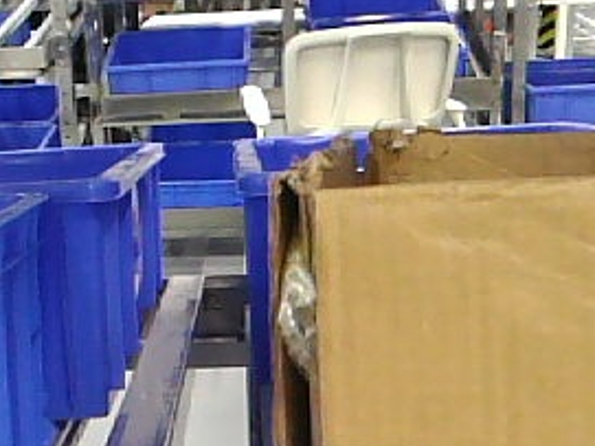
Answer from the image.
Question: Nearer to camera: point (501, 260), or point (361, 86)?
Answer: point (501, 260)

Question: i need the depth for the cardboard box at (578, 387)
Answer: 40.1 cm

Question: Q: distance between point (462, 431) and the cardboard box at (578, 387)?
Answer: 4.3 cm

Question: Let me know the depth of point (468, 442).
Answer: 40.6 cm

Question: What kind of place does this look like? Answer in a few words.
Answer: A warehouse or industrial storage area

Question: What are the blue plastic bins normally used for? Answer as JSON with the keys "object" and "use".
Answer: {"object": "blue plastic bin", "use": "storing and carrying items"}

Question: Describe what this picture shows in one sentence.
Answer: A worn, open cardboard box stands in the foreground, with blue plastic bins, metal racks and a pale chair back around and behind it.

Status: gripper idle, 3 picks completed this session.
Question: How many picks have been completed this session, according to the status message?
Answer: 3 picks

